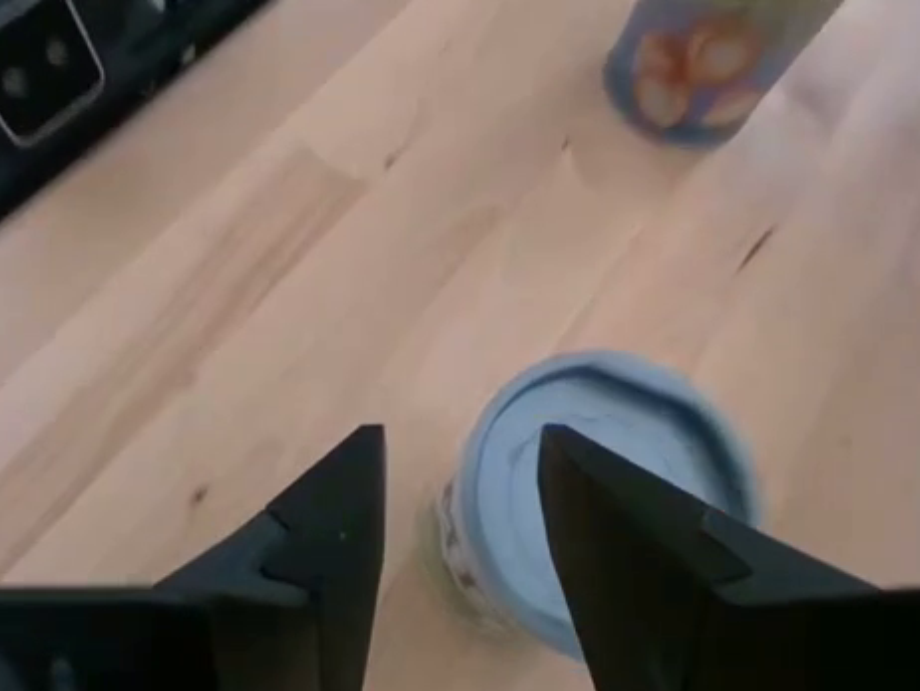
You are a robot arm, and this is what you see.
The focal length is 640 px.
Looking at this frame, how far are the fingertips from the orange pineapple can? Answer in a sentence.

The distance from the fingertips to the orange pineapple can is 8.2 in.

